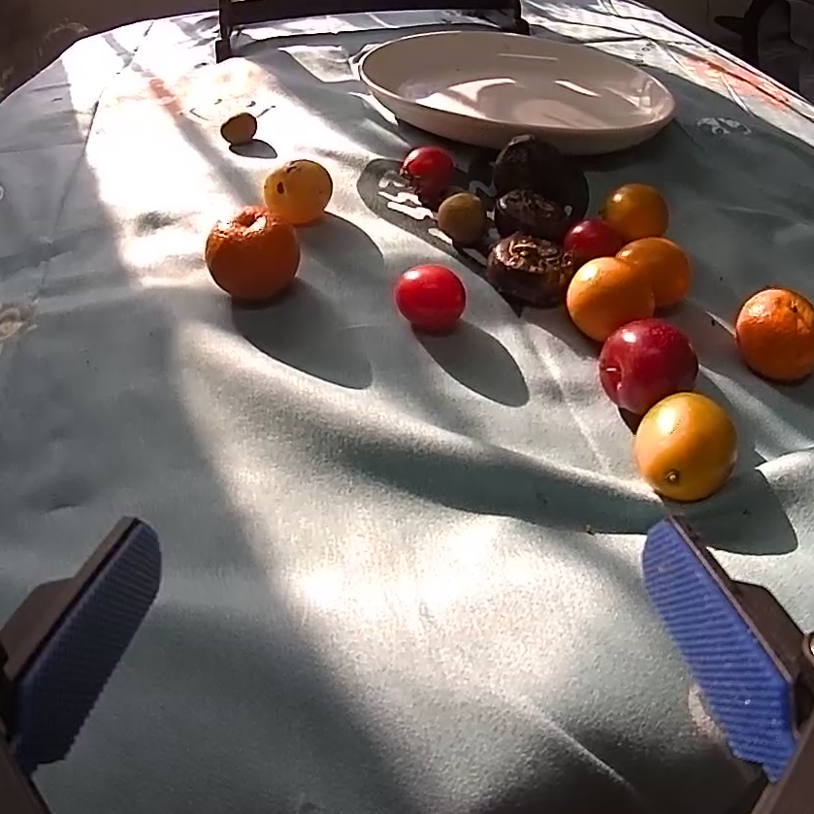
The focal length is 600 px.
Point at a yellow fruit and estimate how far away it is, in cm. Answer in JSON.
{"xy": [297, 190], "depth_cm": 32.0}
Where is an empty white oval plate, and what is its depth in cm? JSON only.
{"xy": [517, 90], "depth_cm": 48.6}
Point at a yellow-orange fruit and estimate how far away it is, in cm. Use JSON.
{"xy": [683, 445], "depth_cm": 18.0}
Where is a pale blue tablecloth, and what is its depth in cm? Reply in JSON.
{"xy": [129, 435], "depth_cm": 22.3}
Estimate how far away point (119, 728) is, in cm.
13.3
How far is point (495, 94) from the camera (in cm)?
47.2
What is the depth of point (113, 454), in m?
0.216
